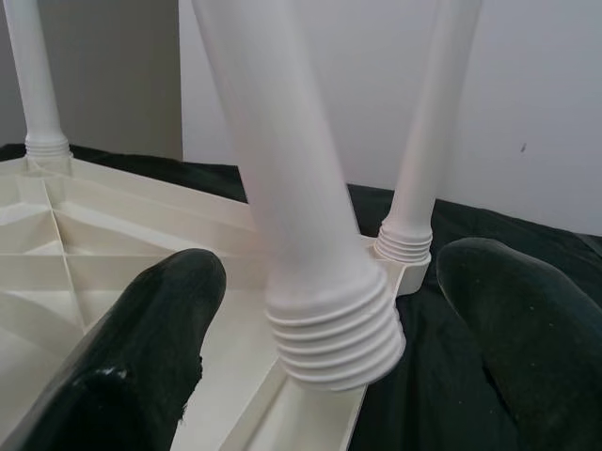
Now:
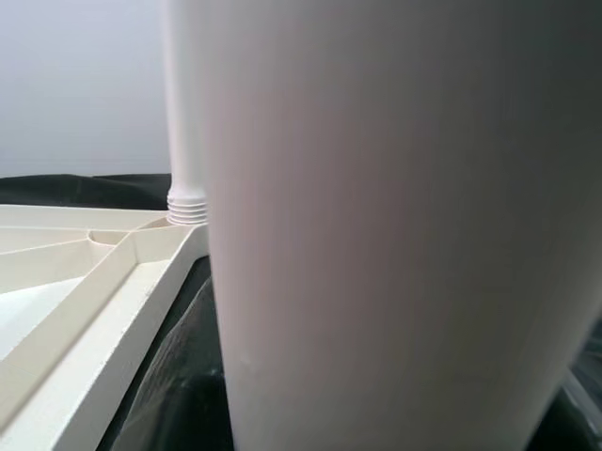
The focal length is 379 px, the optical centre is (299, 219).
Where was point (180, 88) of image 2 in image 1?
[427, 126]
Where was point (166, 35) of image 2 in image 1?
[427, 69]
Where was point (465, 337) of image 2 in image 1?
out of view
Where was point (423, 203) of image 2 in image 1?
out of view
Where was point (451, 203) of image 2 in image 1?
out of view
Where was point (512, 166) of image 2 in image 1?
out of view
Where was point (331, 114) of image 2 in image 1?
out of view
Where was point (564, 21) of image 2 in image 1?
out of view
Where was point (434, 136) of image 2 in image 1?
out of view
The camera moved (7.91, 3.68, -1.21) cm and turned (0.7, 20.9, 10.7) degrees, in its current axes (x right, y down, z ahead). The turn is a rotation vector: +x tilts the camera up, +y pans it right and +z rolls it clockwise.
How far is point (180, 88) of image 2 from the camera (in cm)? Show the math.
Match in image 1: (427, 126)
Lens distortion: small
Without the rotation = (427, 126) rotated by (-0.7, -20.9, -10.7) degrees = (267, 126)
Shift in x = 267 - 180 = 87 px
Pixels from centre = 267 - 299 = -32 px
Depth = (focal length * move right - pixels from centre * move ahead) / shift = (379 * 7.91 - (-32) * (-1.21)) / 87 = (2997.89 - 38.72) / 87 = 2959.17 / 87 = 34.0 cm
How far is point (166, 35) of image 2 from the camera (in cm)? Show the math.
Match in image 1: (427, 69)
Lens distortion: small
Without the rotation = (427, 69) rotated by (-0.7, -20.9, -10.7) degrees = (257, 73)
Shift in x = 257 - 166 = 91 px
Pixels from centre = 257 - 299 = -42 px
Depth = (focal length * move right - pixels from centre * move ahead) / shift = (379 * 7.91 - (-42) * (-1.21)) / 91 = (2997.89 - 50.82) / 91 = 2947.07 / 91 = 32.4 cm
